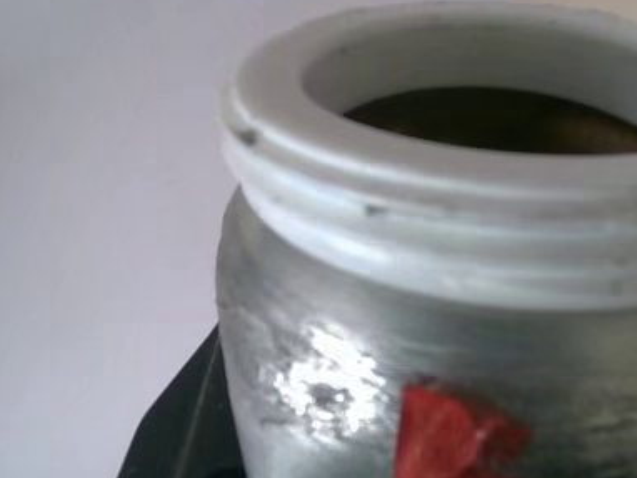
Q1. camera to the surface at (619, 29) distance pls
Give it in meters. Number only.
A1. 0.067

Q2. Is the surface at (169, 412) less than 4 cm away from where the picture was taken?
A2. no

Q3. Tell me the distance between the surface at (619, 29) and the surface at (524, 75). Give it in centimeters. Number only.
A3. 1.2

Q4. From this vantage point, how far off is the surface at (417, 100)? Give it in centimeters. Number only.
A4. 6.7

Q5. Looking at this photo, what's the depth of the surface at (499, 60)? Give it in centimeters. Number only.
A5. 6.4

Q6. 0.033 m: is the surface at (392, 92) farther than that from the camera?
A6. yes

